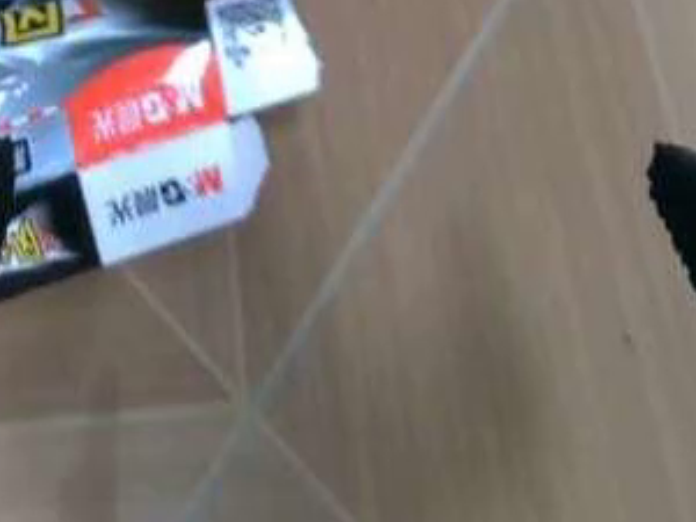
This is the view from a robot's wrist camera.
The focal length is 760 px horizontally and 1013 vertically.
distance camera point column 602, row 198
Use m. The depth of point column 602, row 198 is 0.252 meters.
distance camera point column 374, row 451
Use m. The depth of point column 374, row 451 is 0.220 meters.
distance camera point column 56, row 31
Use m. The depth of point column 56, row 31 is 0.181 meters.
